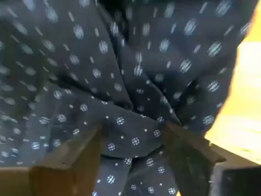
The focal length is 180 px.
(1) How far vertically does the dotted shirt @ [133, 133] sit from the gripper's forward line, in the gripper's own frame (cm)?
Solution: down by 0.3
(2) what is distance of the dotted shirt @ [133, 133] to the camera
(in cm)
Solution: 11.0
